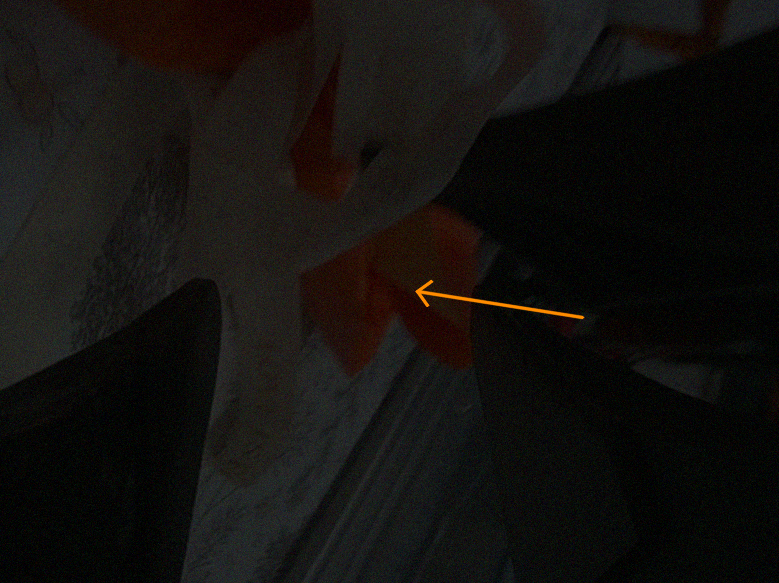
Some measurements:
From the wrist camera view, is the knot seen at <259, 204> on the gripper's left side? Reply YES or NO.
YES

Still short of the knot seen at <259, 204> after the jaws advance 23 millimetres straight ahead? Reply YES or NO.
YES

